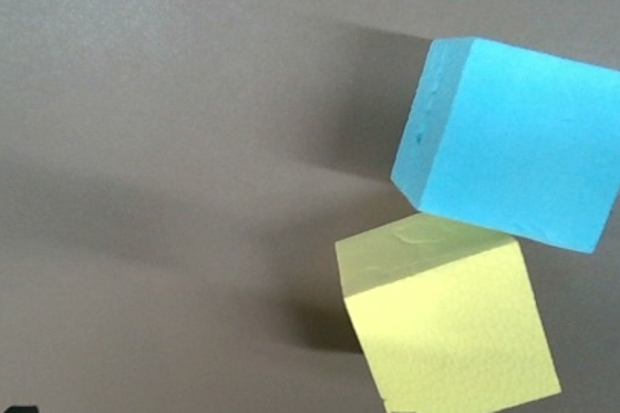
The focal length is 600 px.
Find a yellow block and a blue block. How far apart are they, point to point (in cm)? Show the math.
Yellow block: at (437, 288), depth ≈ 20.0 cm
Blue block: at (521, 138), depth ≈ 18.7 cm
Gap across the image ≈ 5.4 cm
Depth gap = 20.0 - 18.7 = 1.3 cm
Distance = √(gap across the image² + depth gap²) = √(5.4² + 1.3²) = 5.6 cm
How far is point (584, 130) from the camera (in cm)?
18.5
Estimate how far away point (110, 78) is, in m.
0.25
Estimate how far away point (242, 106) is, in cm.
25.3
